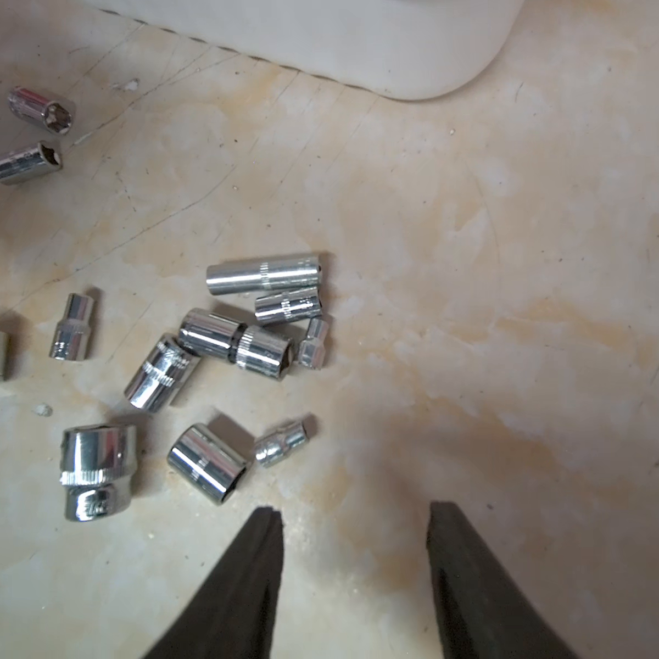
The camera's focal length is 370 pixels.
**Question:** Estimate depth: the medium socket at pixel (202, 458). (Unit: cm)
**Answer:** approximately 14.0 cm

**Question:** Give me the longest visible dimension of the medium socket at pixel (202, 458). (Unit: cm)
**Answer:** approximately 2.7 cm

